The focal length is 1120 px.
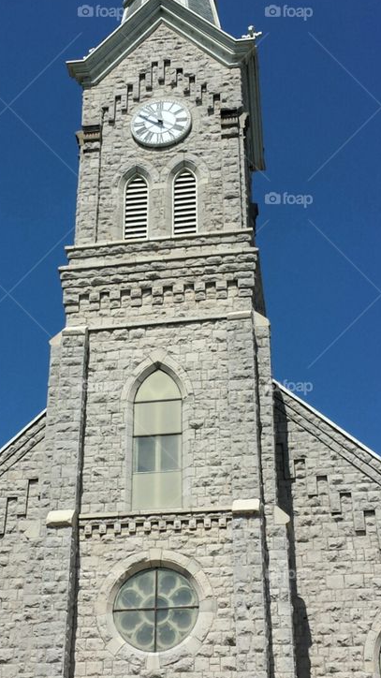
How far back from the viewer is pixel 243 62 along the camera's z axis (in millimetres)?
28349

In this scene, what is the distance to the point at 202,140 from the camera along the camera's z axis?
88.4 feet

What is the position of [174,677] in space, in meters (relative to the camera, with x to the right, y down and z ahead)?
(-0.29, 6.12, 20.23)

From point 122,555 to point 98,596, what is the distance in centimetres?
89

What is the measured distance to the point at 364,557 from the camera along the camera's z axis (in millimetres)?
22533

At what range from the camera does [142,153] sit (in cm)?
2710

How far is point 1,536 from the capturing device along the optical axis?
77.4ft

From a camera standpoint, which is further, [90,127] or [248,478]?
[90,127]

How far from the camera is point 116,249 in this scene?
2553 cm

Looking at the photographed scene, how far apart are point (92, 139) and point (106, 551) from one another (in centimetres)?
1083

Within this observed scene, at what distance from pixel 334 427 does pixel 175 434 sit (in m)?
3.53

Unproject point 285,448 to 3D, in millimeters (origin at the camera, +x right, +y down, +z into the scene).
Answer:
(2053, 2347, 24134)

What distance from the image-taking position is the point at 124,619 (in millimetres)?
21149

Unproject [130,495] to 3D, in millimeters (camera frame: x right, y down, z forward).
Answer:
(-1208, 3156, 22480)

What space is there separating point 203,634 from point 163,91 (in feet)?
45.3

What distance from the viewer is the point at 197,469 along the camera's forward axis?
73.6 feet

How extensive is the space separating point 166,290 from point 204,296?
891 mm

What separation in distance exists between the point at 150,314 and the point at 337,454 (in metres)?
5.05

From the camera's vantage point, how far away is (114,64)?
94.0ft

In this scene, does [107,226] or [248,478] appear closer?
[248,478]
